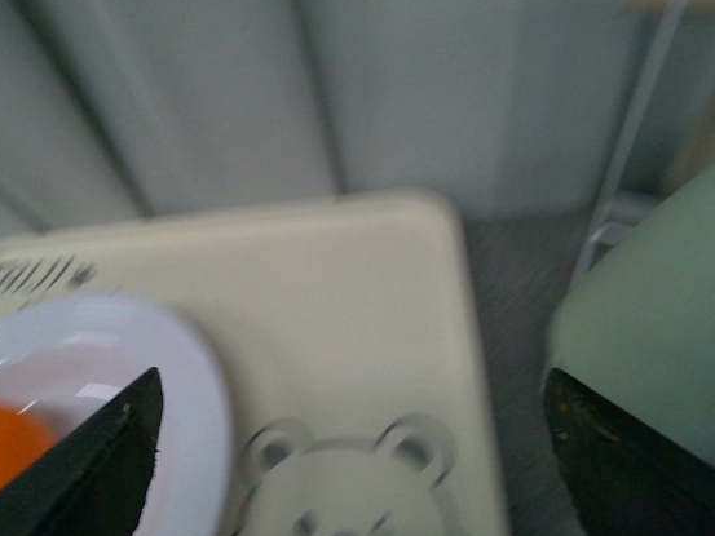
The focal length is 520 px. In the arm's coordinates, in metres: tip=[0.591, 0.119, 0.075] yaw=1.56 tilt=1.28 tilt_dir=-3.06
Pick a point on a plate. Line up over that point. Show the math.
Plate: at (61, 357)
Where the gripper would land: below the picture
Error right in the picture: about -0.204 m
Error up in the picture: about 0.125 m
Picture right, in the arm's axes = (cos(yaw), sin(yaw)) = (cos(1.56), sin(1.56)) = (0.011, 1.000)
Picture up, in the arm's axes = (-sin(yaw), cos(yaw)) = (-1.000, 0.011)
Move = error right * picture right + error up * picture up = -0.204 * (0.011, 1.000) + 0.125 * (-1.000, 0.011) = (-0.127, -0.203) m
Target = tip + move = (0.591, 0.119) + (-0.127, -0.203) = (0.464, -0.084) m
Length of the move = sqrt((-0.127)^2 + (-0.203)^2) = 0.239 m
Lined up before moving (within 0.02 m)? 0.239 >= 0.02, so no
